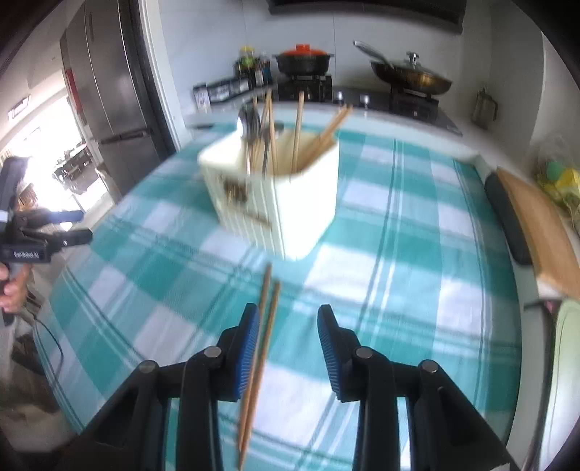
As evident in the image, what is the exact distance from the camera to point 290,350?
0.224m

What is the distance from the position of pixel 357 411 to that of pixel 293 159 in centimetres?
31.6

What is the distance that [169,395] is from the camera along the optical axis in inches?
2.48

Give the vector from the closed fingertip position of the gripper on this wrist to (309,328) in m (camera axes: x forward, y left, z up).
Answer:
(0.110, -0.025, -0.050)

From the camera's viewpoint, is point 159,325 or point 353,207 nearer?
point 159,325

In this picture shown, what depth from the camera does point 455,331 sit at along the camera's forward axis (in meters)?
0.205

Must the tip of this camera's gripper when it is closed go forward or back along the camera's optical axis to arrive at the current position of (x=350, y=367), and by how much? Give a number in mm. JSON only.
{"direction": "back", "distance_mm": 58}

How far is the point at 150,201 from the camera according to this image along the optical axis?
1.416 ft

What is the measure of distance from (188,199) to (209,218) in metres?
0.092

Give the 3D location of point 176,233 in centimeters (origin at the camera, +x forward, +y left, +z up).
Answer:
(35.6, 19.3, 3.1)

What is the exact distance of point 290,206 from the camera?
22.7cm

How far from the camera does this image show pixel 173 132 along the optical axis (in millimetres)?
713

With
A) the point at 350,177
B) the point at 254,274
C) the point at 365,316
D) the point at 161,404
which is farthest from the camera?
the point at 350,177

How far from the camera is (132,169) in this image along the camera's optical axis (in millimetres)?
1043

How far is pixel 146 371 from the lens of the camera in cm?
6.1

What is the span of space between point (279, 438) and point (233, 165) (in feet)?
1.174

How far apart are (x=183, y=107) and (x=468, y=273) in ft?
3.334

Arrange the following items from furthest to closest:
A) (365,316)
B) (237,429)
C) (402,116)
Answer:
(402,116)
(365,316)
(237,429)

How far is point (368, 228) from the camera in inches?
12.71

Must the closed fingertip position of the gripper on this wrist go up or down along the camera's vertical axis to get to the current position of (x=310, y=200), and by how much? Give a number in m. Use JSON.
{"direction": "up", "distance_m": 0.092}

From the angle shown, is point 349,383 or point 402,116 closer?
point 349,383

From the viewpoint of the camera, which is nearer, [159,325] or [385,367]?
[385,367]

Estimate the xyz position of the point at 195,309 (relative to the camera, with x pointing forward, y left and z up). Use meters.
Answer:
(0.263, 0.117, -0.076)

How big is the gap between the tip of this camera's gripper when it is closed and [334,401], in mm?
137

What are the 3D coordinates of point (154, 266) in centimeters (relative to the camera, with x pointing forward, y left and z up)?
(31.3, 21.3, -2.6)

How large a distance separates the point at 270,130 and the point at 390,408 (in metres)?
0.333

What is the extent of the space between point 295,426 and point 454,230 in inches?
14.70
